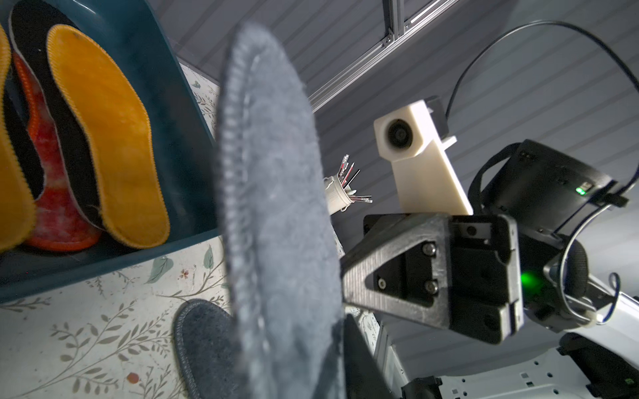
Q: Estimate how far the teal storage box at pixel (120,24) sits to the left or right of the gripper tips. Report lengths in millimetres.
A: left 263
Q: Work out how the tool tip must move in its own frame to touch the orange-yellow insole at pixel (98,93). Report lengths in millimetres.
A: left 222, up 76, forward 183
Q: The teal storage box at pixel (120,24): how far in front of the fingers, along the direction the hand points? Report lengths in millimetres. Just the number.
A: 301
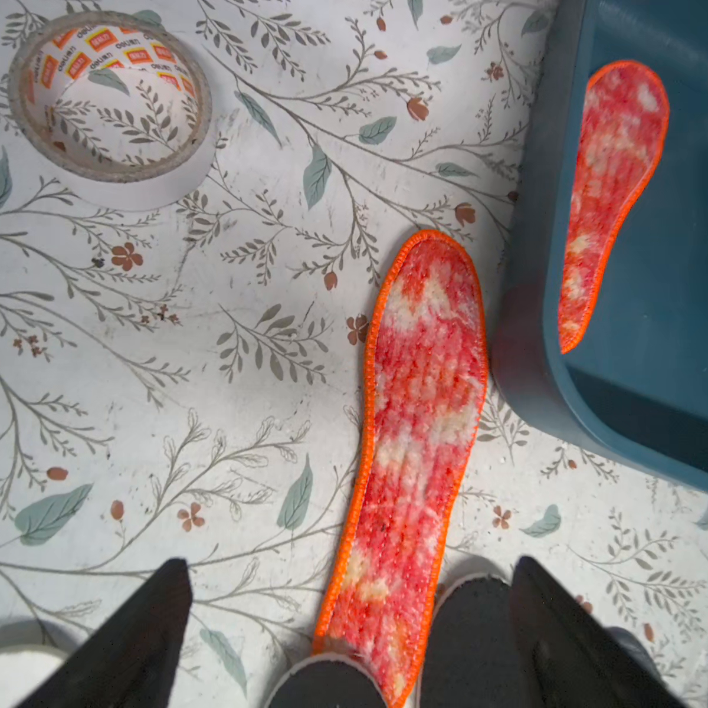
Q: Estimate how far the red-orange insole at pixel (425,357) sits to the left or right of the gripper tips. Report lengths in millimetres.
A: right 44
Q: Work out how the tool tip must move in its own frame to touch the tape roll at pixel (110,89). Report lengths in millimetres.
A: left 130, up 111, forward 193
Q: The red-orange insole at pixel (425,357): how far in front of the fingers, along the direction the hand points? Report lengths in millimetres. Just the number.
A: 137
